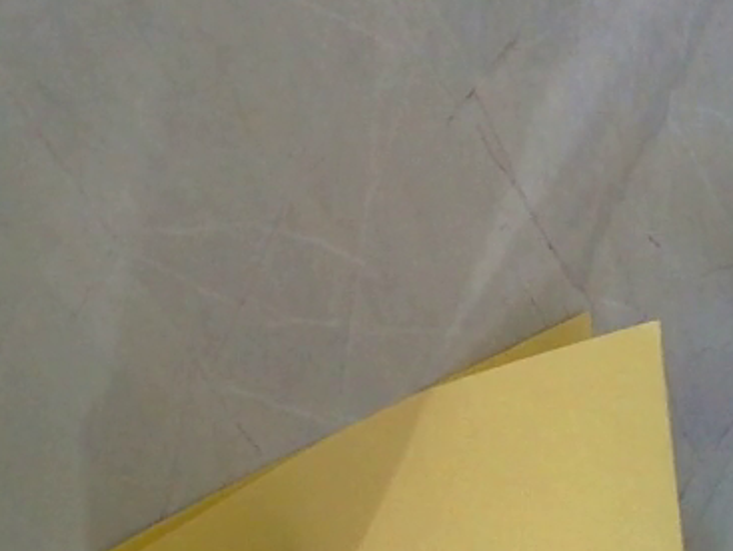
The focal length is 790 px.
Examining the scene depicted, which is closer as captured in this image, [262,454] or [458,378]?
[262,454]

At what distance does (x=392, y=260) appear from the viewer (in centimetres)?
9.6

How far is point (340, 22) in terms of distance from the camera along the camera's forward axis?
0.086 m

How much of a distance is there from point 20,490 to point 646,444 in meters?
0.120

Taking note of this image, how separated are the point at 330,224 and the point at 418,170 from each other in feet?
0.052

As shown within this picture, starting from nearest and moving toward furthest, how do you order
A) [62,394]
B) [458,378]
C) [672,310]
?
[62,394] → [458,378] → [672,310]

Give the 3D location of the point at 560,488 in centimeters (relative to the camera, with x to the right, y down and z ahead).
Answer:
(3.2, 3.5, 13.0)

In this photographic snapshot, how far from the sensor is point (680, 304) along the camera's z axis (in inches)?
6.20

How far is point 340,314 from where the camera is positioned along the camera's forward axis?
9.0 centimetres

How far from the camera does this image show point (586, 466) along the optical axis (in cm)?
13.5

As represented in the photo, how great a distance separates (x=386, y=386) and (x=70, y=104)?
0.051 metres

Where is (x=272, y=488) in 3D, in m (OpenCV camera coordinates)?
(-0.010, 0.024, 0.085)

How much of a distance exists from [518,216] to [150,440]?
6.3 centimetres

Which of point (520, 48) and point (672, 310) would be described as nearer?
point (520, 48)

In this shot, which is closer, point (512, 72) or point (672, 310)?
point (512, 72)

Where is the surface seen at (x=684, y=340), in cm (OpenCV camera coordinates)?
(6.4, 1.3, 16.1)

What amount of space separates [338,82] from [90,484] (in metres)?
0.049

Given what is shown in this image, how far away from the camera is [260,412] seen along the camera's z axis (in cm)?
8.3

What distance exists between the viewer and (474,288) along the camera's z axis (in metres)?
0.108

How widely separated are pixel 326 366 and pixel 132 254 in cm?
2.8

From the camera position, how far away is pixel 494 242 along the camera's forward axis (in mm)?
111

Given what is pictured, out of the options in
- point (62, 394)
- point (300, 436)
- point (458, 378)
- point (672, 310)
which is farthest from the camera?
point (672, 310)

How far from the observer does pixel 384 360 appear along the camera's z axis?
0.097 meters
